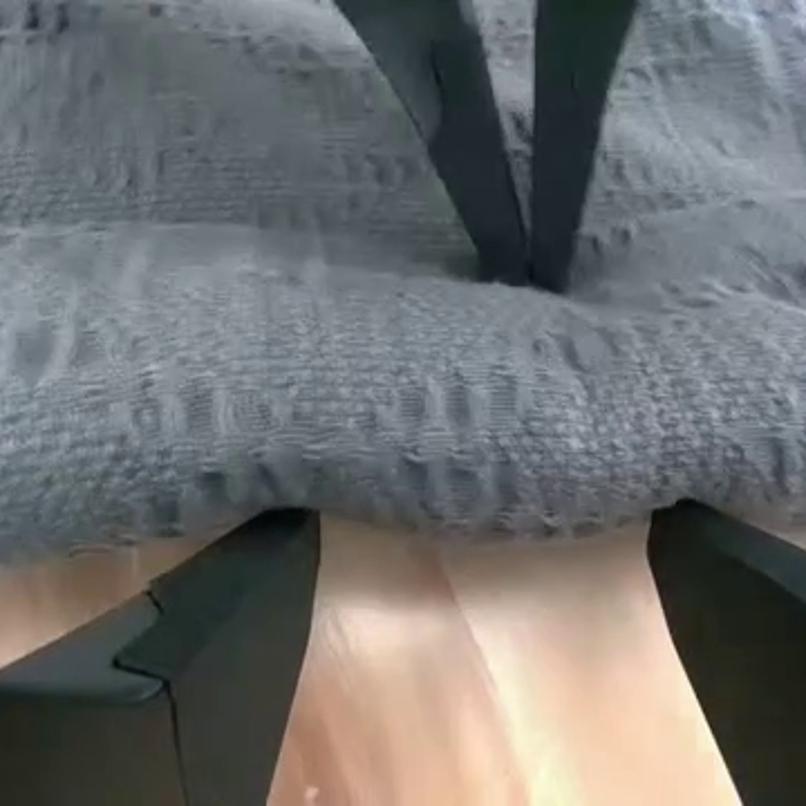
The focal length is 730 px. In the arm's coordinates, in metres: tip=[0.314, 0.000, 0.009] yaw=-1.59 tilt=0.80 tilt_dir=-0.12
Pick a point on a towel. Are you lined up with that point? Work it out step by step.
Towel: pixel (386, 426)
Going straight down, the gripper lands at: (500, 529)
Gap right in the image ~ -0.018 m
Gap up in the image ~ 0.007 m
Image right, in the arm's axes = (cos(yaw), sin(yaw)) = (cos(-1.59), sin(-1.59)) = (-0.019, -1.000)
Image up, in the arm's axes = (-sin(yaw), cos(yaw)) = (1.000, -0.019)
Move = gap right * image right + gap up * image up = -0.018 * (-0.019, -1.000) + 0.007 * (1.000, -0.019) = (0.007, 0.018) m
Goal = tip + move = (0.314, 0.000) + (0.007, 0.018) = (0.321, 0.018) m
Length of the move = sqrt(0.007**2 + 0.018**2) = 0.019 m
Lined up (within 0.02 m)? 0.019 < 0.02, so yes
